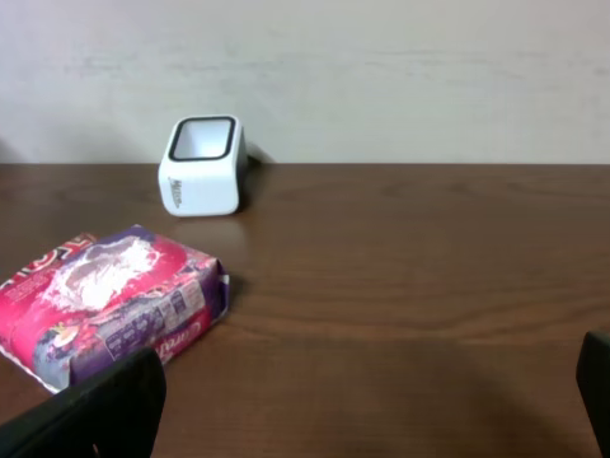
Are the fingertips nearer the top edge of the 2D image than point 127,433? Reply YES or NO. YES
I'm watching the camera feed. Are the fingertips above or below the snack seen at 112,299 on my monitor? Below
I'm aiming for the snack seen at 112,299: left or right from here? Left
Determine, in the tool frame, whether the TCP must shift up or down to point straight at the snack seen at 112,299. Down
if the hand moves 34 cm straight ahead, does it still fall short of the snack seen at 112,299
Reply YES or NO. NO
